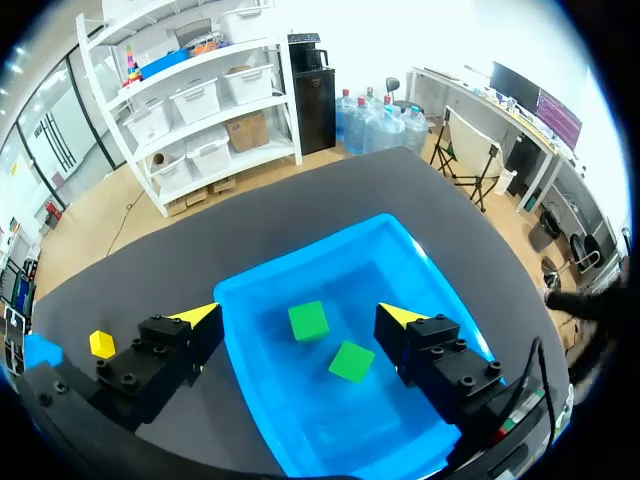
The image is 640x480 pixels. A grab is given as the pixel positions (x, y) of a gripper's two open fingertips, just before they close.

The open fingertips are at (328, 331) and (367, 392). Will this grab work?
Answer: No

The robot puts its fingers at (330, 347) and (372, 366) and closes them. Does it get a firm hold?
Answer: Yes

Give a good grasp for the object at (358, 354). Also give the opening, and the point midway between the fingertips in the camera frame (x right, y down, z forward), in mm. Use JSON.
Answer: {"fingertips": [[324, 350], [374, 372]], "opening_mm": 52, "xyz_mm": [38, 116, 162]}

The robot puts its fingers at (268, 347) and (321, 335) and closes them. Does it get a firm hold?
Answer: No

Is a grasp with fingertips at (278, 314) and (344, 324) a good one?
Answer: No

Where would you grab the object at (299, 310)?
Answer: [[283, 331], [336, 317]]

